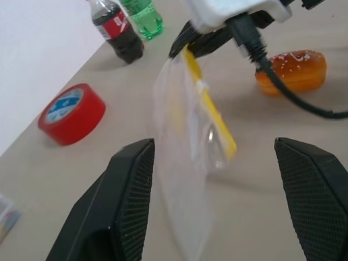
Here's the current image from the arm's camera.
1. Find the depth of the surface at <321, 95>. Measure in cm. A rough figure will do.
27 centimetres
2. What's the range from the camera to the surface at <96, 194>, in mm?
68 millimetres
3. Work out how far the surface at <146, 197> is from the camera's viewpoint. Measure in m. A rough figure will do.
0.08 metres
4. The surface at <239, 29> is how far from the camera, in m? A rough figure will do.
0.16 metres
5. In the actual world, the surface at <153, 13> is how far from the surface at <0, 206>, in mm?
443 millimetres
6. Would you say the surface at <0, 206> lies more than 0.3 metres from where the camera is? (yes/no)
yes
